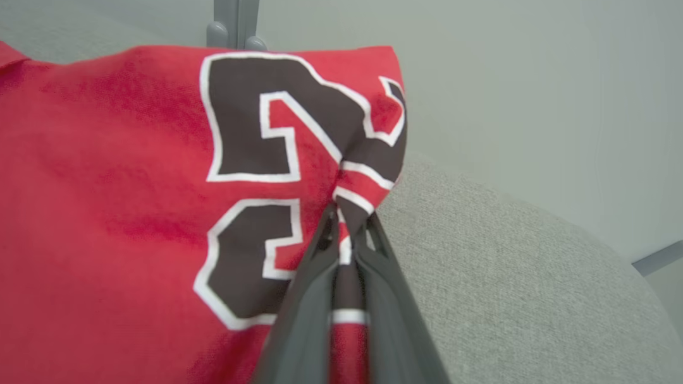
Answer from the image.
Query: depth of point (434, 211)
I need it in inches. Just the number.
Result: 9.0
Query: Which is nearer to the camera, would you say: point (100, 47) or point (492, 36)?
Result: point (100, 47)
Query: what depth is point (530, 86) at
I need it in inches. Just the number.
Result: 18.9
